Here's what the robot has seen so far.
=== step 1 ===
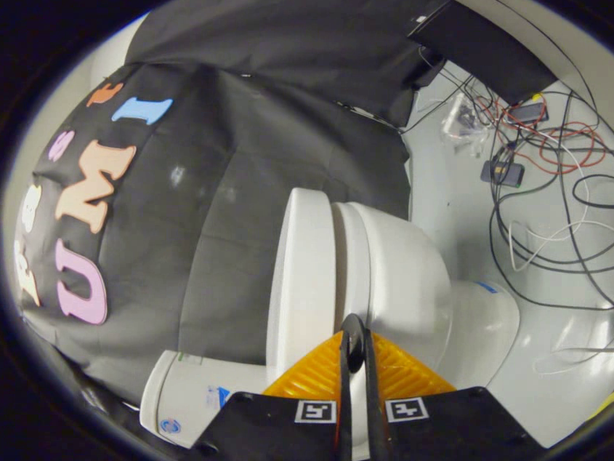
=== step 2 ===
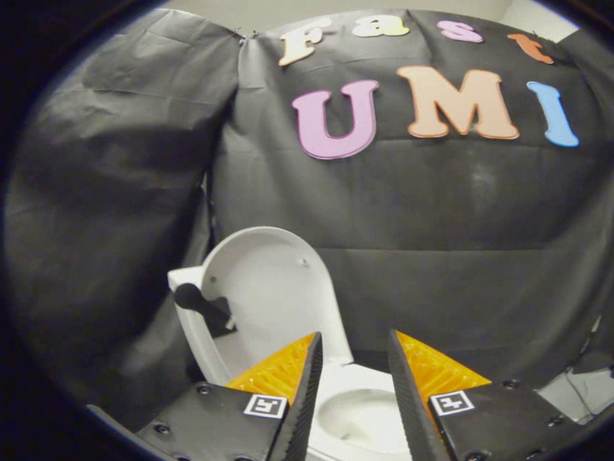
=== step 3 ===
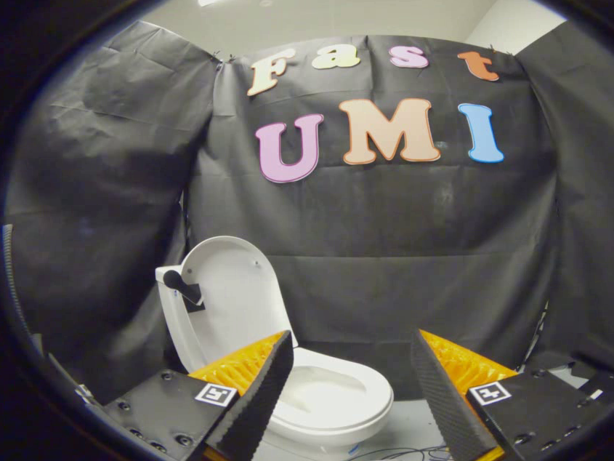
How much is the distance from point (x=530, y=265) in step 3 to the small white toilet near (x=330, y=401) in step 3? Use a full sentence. Going straight from point (x=530, y=265) in step 3 to the small white toilet near (x=330, y=401) in step 3 covers 85.3 centimeters.
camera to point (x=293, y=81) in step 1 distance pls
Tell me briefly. Point (x=293, y=81) in step 1 is at a depth of 82.5 centimeters.
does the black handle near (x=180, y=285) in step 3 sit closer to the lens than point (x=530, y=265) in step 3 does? Yes.
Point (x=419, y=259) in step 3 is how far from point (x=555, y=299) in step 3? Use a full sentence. The segment joining point (x=555, y=299) in step 3 and point (x=419, y=259) in step 3 has a length of 63.1 centimeters.
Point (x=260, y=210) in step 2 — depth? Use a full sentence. Point (x=260, y=210) in step 2 appears at a camera distance of 82.2 centimeters.
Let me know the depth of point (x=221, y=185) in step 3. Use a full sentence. Looking through the camera, point (x=221, y=185) in step 3 is about 98.6 centimeters away.
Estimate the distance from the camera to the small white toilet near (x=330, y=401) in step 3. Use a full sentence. Seen from the camera, the small white toilet near (x=330, y=401) in step 3 lies at a depth of 46.7 centimeters.
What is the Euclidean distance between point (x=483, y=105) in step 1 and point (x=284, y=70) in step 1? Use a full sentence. The estimated distance from point (x=284, y=70) in step 1 to point (x=483, y=105) in step 1 is 77.8 centimeters.
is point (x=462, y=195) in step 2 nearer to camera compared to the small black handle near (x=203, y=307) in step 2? No.
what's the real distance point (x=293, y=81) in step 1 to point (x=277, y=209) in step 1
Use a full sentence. As the crow flies, point (x=293, y=81) in step 1 to point (x=277, y=209) in step 1 is 64.1 centimeters.
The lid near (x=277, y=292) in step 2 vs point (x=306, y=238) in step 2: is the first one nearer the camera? Yes.
